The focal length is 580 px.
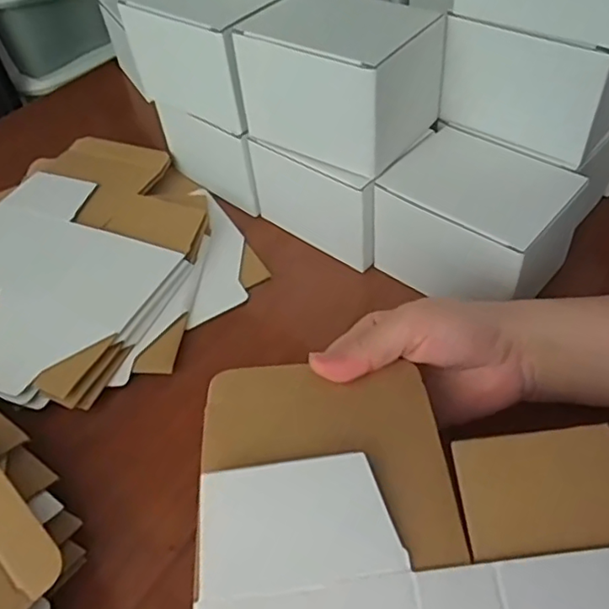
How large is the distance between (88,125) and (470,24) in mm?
392

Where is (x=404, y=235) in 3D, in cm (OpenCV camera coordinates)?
(7.2, -4.9, 40.3)

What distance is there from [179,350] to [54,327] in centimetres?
8.4

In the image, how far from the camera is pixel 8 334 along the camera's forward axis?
40.6cm

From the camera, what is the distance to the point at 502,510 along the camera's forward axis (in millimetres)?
248

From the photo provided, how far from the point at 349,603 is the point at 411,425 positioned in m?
0.083

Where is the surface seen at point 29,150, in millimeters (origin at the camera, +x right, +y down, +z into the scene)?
(-273, -156, 590)

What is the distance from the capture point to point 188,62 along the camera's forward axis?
430 millimetres

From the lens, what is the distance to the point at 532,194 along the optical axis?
1.355ft

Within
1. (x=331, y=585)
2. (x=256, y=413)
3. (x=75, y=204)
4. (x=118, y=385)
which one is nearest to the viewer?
(x=331, y=585)

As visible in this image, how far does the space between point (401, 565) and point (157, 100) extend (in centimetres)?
41.4

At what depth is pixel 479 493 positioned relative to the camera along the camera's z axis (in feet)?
0.822

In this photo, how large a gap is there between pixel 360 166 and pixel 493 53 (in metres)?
0.116

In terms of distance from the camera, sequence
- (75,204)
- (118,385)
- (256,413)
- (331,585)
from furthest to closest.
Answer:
1. (75,204)
2. (118,385)
3. (256,413)
4. (331,585)

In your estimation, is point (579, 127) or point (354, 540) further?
point (579, 127)

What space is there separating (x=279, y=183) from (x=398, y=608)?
31.1 centimetres

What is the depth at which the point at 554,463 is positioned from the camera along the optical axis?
0.254m

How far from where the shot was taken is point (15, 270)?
0.448m

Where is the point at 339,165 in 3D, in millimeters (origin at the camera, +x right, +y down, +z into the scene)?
(26, -98, 403)

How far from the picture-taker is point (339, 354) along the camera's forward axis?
303mm

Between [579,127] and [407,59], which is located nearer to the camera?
[579,127]

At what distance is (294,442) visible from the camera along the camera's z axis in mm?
278
